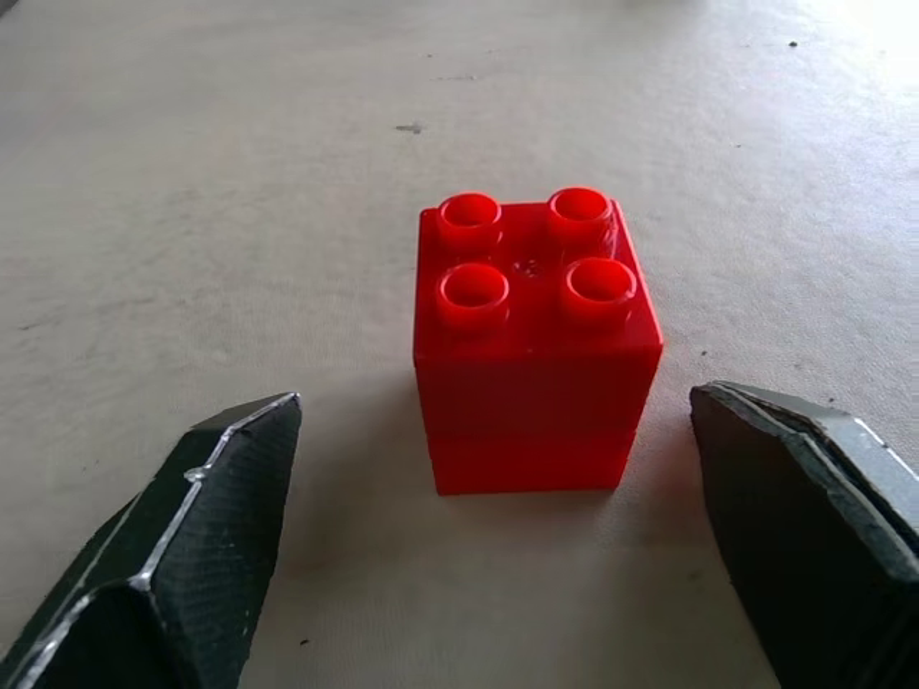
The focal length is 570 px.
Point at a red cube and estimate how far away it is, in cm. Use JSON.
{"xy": [534, 343], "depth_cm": 7.5}
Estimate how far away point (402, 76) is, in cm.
20.0
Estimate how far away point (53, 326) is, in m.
0.131
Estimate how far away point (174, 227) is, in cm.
15.3
